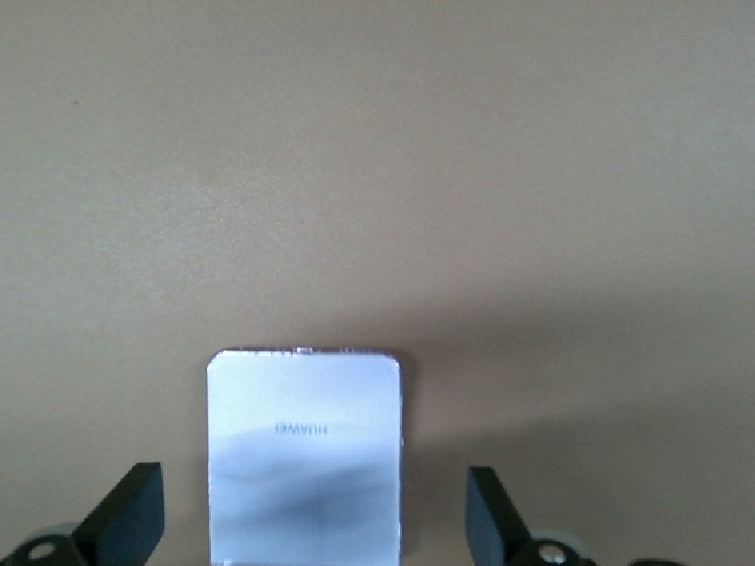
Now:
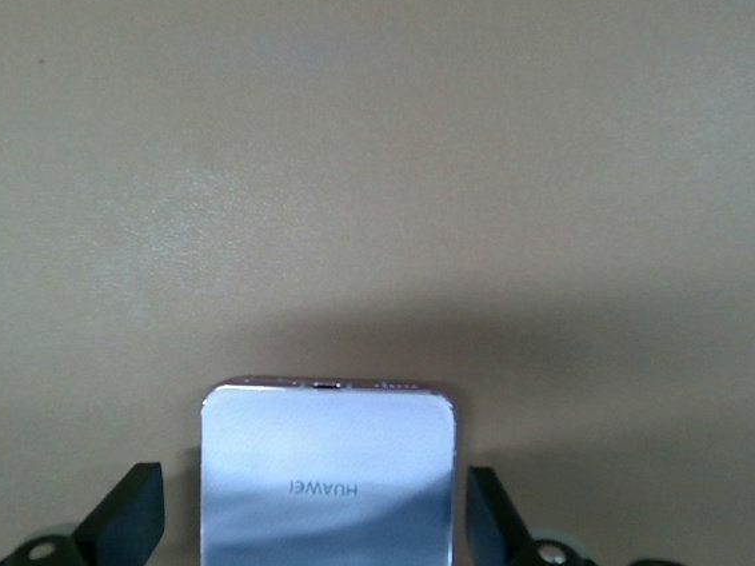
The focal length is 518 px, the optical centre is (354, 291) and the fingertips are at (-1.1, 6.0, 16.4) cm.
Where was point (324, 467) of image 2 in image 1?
[301, 414]
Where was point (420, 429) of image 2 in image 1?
[374, 381]
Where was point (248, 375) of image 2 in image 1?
[242, 344]
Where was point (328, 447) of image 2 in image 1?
[304, 398]
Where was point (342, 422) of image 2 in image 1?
[314, 378]
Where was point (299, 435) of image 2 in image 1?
[282, 389]
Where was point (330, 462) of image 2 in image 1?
[306, 410]
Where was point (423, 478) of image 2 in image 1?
[377, 420]
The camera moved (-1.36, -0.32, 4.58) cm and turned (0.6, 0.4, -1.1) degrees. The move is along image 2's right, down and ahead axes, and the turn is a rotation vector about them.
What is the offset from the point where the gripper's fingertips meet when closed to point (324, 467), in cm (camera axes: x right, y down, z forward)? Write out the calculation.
Match in image 1: (301, 414)
Lens distortion: small
Corrected for the turn = (301, 414) rotated by (-0.6, -0.4, 1.1) degrees = (295, 419)
Shift in y = 419 - 467 = -48 px
Pixels from centre = 419 - 291 = 128 px
Depth = (focal length * move down - pixels from centre * move ahead) / shift = (518 * (-0.32) - 128 * 4.58) / (-48) = (-165.76 - 586.24) / (-48) = -752 / (-48) = 15.7 cm
Right of the camera = (x - centre x) * depth / focal length = (324 - 354) * 15.7 / 518 = -0.9 cm
Down from the camera = (y - centre y) * depth / focal length = (467 - 291) * 15.7 / 518 = 5.3 cm
Offset = (right, down, depth) - fingertips = (-0.9, 5.3, 15.7) - (-1.1, 6.0, 16.4) = (0.2, -0.7, -0.7) cm
If I closed now, would that point be between the fingertips? yes
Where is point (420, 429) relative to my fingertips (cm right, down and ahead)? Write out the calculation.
Match in image 1: (374, 381)
Lens distortion: small
Corrected for the turn = (374, 381) rotated by (-0.6, -0.4, 1.1) degrees = (369, 387)
Shift in x = 369 - 420 = -51 px
Pixels from centre = 369 - 354 = 15 px
Depth = (focal length * move right - pixels from centre * move ahead) / shift = (518 * (-1.36) - 15 * 4.58) / (-51) = (-704.48 - 68.7) / (-51) = -773.18 / (-51) = 15.2 cm
Right of the camera = (x - centre x) * depth / focal length = (420 - 354) * 15.2 / 518 = 1.9 cm
Down from the camera = (y - centre y) * depth / focal length = (429 - 291) * 15.2 / 518 = 4.0 cm
Offset = (right, down, depth) - fingertips = (1.9, 4.0, 15.2) - (-1.1, 6.0, 16.4) = (3.0, -2.0, -1.2) cm
If I closed now, would that point be between the fingertips? no
